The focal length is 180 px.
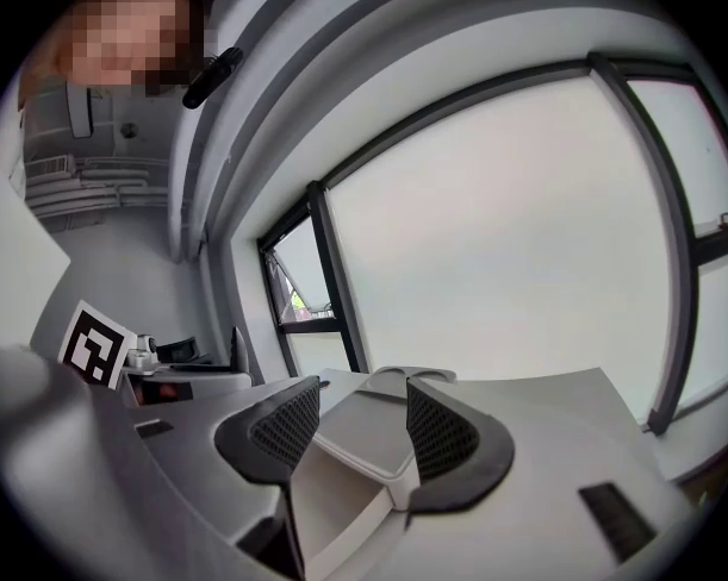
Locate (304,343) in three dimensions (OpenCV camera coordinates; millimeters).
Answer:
(-519, 463, 1492)

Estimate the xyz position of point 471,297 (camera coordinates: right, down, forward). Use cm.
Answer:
(44.5, 2.7, 68.6)

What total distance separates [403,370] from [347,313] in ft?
2.026

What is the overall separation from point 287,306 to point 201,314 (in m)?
1.338

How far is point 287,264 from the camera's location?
1.620 metres

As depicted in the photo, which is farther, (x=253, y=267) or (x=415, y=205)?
(x=253, y=267)

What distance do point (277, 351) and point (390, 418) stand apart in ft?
5.096

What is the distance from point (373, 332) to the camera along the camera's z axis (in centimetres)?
101.1

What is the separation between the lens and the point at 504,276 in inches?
23.52

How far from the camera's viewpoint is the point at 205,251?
63.45 inches

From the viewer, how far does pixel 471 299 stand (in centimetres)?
68.7

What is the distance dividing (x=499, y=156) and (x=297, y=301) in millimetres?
1833

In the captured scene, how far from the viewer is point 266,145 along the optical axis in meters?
0.814

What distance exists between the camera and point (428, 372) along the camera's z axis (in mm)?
370

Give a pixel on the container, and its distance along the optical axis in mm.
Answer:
(366, 430), 256 mm

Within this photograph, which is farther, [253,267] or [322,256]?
[253,267]

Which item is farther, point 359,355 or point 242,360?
point 359,355

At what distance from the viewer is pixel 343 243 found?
1041 mm
